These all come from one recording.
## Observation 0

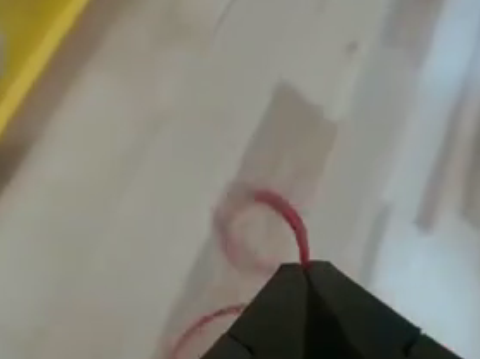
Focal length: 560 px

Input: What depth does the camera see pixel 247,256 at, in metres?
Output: 0.275 m
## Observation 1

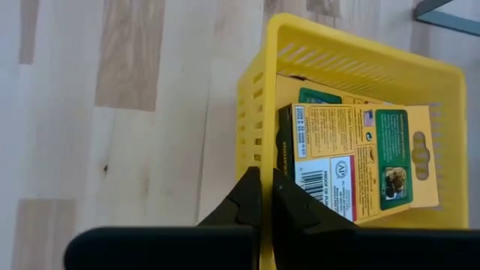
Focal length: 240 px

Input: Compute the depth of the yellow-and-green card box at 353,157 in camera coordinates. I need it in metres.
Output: 0.136 m
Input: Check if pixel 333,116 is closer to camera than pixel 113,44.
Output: yep
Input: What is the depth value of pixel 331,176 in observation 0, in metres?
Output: 0.311 m
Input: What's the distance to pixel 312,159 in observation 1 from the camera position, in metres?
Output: 0.123 m
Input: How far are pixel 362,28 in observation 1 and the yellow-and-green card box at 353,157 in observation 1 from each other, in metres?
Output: 0.186 m
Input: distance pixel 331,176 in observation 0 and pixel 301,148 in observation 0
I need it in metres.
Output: 0.024 m
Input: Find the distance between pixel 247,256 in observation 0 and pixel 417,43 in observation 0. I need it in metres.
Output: 0.196 m
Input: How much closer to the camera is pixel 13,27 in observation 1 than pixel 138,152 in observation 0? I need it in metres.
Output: 0.078 m
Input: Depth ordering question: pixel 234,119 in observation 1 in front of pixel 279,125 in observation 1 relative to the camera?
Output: nope
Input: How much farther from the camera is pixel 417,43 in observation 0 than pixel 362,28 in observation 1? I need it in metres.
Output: 0.113 m
